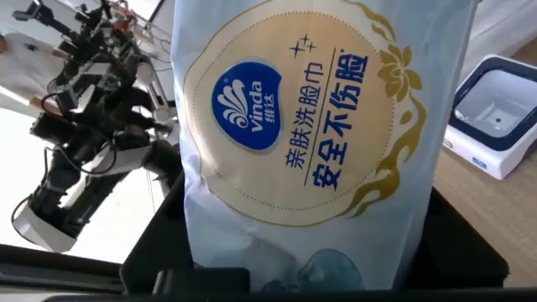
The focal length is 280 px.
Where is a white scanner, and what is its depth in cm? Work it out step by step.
Location: (495, 117)
Edge pixels: (482, 169), (511, 59)
Size in the image = sqrt((511 - 482)^2 + (169 - 59)^2) = 114 px
True size: about 13.1 cm
Distance = focal length * true size / size in the image = 280 * 13.1 / 114 = 32.2 cm
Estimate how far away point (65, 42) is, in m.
1.110
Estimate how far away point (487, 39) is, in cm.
33.1
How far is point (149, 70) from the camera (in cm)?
147.4
